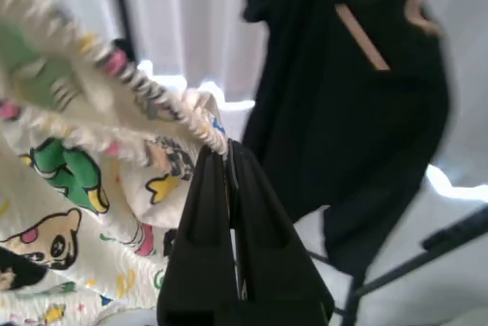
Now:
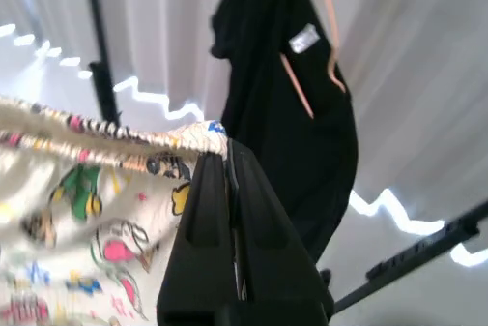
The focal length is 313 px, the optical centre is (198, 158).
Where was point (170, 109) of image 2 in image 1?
[189, 91]
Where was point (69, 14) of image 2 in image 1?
[75, 3]
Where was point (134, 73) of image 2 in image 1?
[147, 57]
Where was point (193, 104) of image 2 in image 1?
[211, 83]
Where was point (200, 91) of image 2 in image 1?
[218, 68]
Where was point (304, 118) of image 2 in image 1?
[376, 72]
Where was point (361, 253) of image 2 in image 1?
[406, 221]
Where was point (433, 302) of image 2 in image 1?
out of view
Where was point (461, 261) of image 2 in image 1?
out of view
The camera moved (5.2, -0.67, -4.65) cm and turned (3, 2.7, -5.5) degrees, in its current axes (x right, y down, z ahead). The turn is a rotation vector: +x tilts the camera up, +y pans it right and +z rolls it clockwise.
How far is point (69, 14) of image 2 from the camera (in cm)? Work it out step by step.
Same point in image 1: (75, 3)
Lens distortion: small
Corrected for the turn = (75, 3) rotated by (-3, -2.7, 5.5) degrees = (76, 9)
Shift in x = 76 − 69 = 7 px, too small to triangulate
Depth by eye ≈ 147.4 cm
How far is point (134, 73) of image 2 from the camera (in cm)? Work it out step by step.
Same point in image 1: (147, 57)
Lens distortion: small
Corrected for the turn = (147, 57) rotated by (-3, -2.7, 5.5) degrees = (142, 69)
Shift in x = 142 − 134 = 8 px, too small to triangulate
Depth by eye ≈ 163.1 cm
